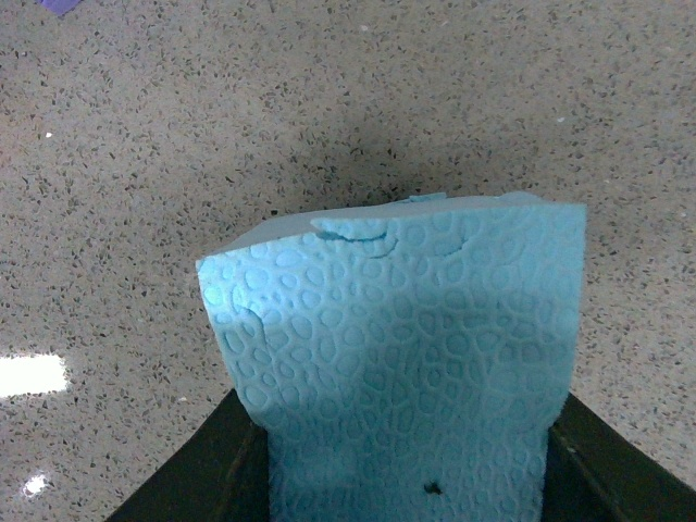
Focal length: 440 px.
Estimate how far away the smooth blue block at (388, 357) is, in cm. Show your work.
Actual size ≈ 5.6 cm
Edges: (223, 357), (572, 357)
Size in pixels = 572 - 223 = 349 px
Distance = focal length · actual size / size in pixels = 440 · 5.6 / 349 = 7.1 cm
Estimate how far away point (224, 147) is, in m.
0.195
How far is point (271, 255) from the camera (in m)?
0.066
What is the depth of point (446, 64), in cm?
19.2
